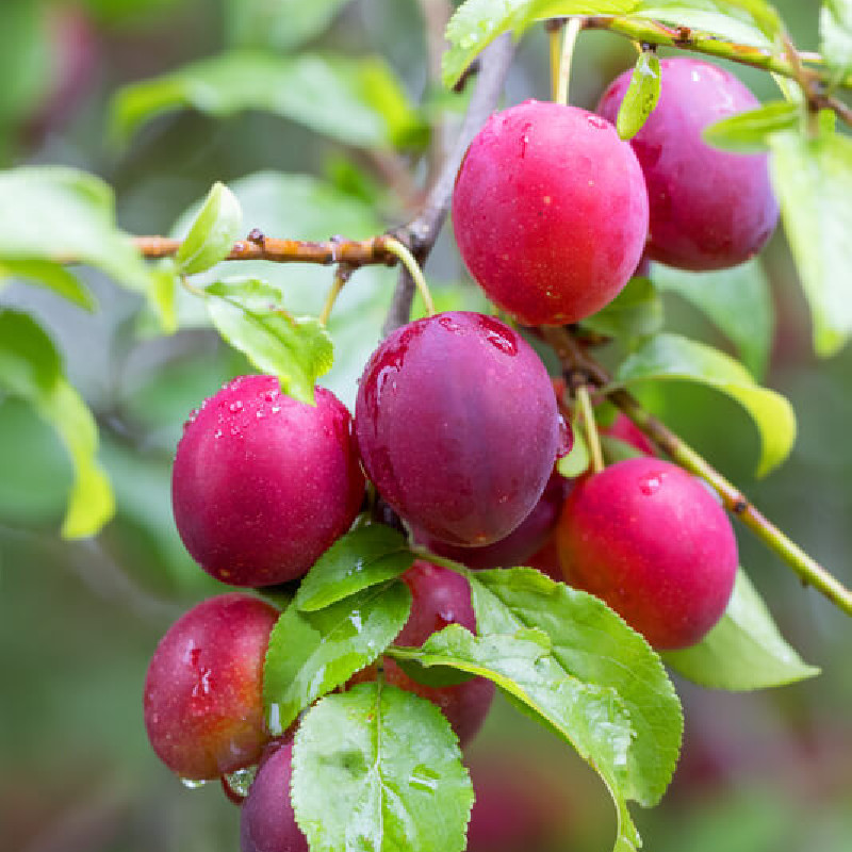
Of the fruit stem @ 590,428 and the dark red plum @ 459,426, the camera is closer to the dark red plum.
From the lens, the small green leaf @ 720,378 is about 320 mm away.
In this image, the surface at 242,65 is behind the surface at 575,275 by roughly 184 mm.
